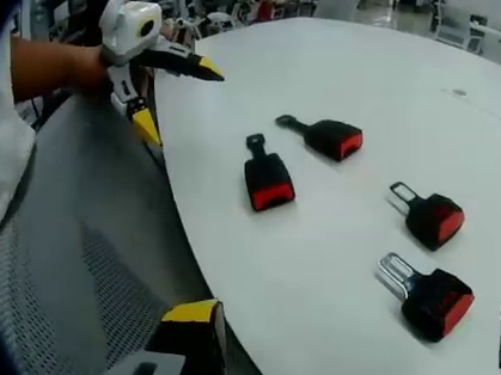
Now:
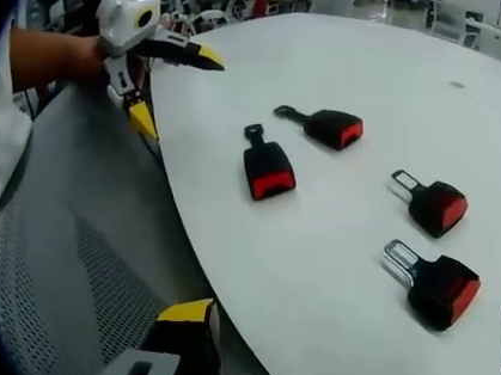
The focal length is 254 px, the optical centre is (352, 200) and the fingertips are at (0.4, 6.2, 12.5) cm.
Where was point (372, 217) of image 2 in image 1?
[370, 230]
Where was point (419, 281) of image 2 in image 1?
[413, 294]
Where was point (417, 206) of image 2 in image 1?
[414, 218]
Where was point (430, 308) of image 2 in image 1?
[423, 320]
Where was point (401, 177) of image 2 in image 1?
[399, 189]
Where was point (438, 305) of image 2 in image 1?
[431, 318]
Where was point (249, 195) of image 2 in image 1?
[249, 206]
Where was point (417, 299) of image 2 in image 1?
[411, 311]
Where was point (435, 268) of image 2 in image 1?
[430, 281]
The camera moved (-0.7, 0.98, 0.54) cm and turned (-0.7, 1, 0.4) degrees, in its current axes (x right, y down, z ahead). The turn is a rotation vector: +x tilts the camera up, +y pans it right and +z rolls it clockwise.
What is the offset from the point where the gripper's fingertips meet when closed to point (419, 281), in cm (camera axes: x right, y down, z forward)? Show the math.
Same point in image 1: (413, 294)
Lens distortion: too large to triangulate
Estimated depth ≈ 20.6 cm
Right of the camera ≈ 5.7 cm
Down from the camera ≈ 7.0 cm
From the fingertips = (right, down, depth) - fingertips = (5.7, 7.0, 20.6) - (0.4, 6.2, 12.5) = (5.3, 0.8, 8.1) cm
Between the fingers? no
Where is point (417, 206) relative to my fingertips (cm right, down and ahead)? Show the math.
Same point in image 1: (414, 218)
Lens distortion: small
Without the rotation = (414, 218) rotated by (0.7, -1, -0.4) degrees = (409, 214)
Shift in x = 409 - 417 = -8 px, too small to triangulate
Estimated depth ≈ 26.4 cm
Right of the camera = (x - centre x) * depth / focal length = (417 - 352) * 26.4 / 254 = 6.8 cm
Down from the camera = (y - centre y) * depth / focal length = (206 - 200) * 26.4 / 254 = 0.6 cm
From the fingertips = (right, down, depth) - fingertips = (6.8, 0.6, 26.4) - (0.4, 6.2, 12.5) = (6.4, -5.6, 13.9) cm
Between the fingers? no
